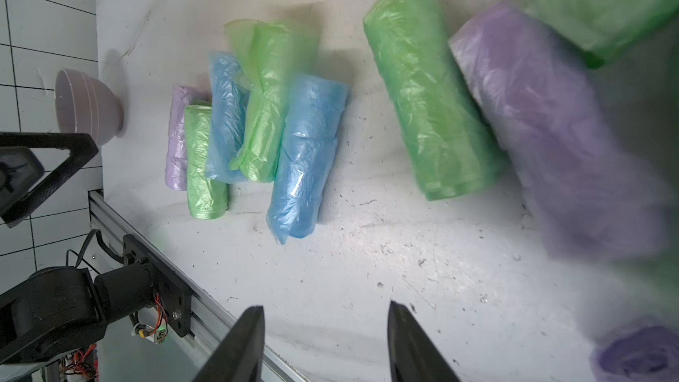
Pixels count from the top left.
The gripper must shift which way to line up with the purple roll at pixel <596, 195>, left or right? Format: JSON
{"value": "right"}
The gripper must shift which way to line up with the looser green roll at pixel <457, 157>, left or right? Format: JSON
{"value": "right"}
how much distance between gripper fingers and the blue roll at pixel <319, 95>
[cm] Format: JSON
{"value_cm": 12}
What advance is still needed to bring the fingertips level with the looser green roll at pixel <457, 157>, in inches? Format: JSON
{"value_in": 2}
